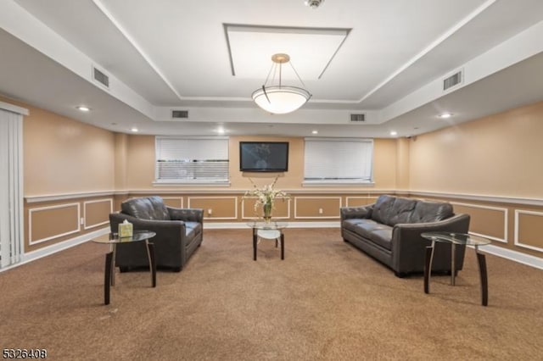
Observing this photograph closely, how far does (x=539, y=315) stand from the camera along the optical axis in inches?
93.0

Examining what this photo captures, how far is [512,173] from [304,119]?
3.52 m

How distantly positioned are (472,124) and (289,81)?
11.8 feet

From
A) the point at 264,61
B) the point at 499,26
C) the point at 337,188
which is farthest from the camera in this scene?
the point at 337,188

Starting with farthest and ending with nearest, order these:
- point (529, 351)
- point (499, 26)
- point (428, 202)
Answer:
point (428, 202), point (499, 26), point (529, 351)

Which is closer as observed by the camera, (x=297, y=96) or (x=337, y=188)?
(x=297, y=96)

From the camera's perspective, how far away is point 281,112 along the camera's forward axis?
124 inches

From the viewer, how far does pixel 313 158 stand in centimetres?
669

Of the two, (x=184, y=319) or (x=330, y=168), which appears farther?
(x=330, y=168)

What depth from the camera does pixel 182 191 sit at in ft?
20.7

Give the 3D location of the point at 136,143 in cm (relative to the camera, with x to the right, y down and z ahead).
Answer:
(-331, -90, 632)

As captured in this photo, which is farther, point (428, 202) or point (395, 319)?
point (428, 202)

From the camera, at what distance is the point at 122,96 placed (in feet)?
12.1

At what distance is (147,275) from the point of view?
3283mm

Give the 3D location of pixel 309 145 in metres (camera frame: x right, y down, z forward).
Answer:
(0.97, -0.91, 6.65)

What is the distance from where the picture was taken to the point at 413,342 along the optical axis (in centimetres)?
199

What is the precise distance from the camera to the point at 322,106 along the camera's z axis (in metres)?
4.94

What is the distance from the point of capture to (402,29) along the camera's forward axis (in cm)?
248

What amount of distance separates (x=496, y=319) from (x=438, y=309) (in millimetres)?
440

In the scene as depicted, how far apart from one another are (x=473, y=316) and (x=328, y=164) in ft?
15.4

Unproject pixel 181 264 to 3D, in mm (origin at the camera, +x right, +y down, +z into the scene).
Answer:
(-1170, 1103, 3381)

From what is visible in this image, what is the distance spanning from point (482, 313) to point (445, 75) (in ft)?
9.17

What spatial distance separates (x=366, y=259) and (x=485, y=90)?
271 cm
